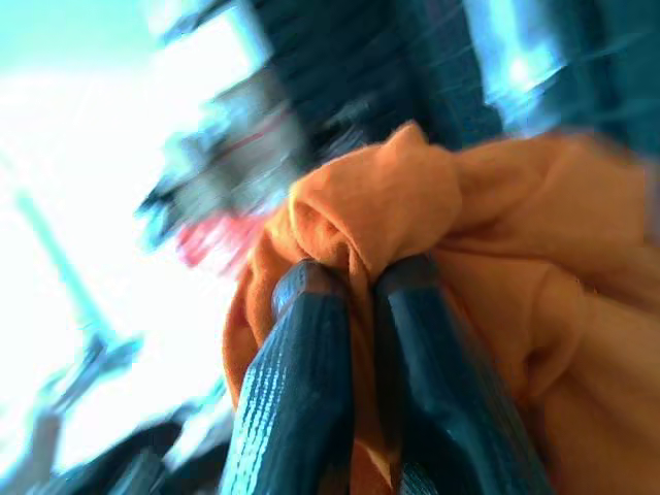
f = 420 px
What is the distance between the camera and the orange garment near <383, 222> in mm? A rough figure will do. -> 80
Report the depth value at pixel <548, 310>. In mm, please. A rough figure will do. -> 83
